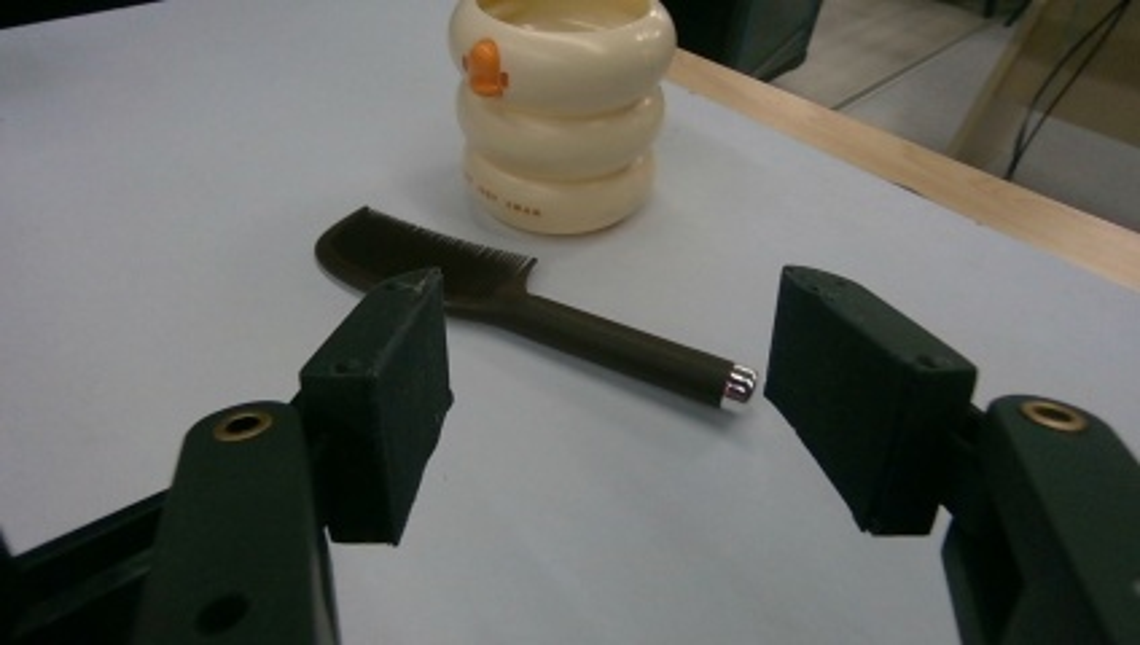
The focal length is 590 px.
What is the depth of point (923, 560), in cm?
19.2
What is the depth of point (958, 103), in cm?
203.1
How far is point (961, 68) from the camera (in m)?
2.24
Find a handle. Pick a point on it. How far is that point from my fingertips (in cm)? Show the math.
Where the fingertips would meet: at (615, 356), depth ≈ 11.2 cm
Handle: at (638, 356), depth ≈ 23.1 cm
Forward = object depth - fingertip depth = 23.1 - 11.2 = 11.9 cm
Right of the fingertips ≈ 1.9 cm
Down from the fingertips ≈ 0.7 cm
Straight-line distance = √(forward² + right² + down²) = √(11.9² + 1.9² + 0.7²) = 12.1 cm
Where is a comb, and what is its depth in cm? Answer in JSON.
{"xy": [375, 248], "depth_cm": 28.2}
